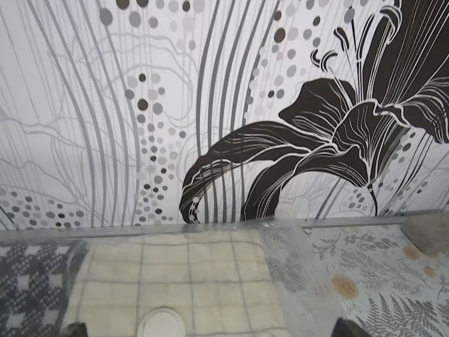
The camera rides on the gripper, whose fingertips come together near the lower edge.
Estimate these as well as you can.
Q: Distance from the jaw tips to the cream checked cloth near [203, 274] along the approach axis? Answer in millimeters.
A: 207 mm.
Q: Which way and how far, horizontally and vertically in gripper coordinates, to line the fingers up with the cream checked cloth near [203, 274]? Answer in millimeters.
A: 4 mm to the left, 178 mm down.
